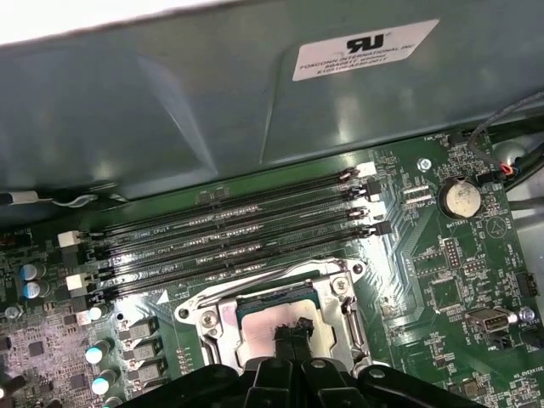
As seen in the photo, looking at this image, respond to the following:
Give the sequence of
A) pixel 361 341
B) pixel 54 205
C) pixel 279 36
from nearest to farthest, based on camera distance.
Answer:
pixel 279 36, pixel 54 205, pixel 361 341

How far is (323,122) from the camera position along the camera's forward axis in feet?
0.409

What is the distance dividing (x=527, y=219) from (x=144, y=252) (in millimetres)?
232

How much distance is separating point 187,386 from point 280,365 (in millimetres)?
29

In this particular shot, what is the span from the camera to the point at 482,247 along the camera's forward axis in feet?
0.626

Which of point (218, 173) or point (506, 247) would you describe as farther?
point (506, 247)

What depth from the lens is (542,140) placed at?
0.213 m

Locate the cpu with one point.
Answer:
[276, 321]

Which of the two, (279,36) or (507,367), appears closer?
(279,36)

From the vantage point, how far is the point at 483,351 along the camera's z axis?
186 millimetres

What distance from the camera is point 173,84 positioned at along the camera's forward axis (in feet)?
0.239

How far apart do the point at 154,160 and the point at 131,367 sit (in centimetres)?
11.2

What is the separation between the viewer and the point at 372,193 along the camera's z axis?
17.1 centimetres

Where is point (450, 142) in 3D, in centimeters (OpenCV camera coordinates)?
(10.4, -3.8, 19.4)

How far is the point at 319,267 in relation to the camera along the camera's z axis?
180 millimetres

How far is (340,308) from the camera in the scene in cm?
17.5

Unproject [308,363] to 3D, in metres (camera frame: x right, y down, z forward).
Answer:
(0.013, 0.053, 0.114)

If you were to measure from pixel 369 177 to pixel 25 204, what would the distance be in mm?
159
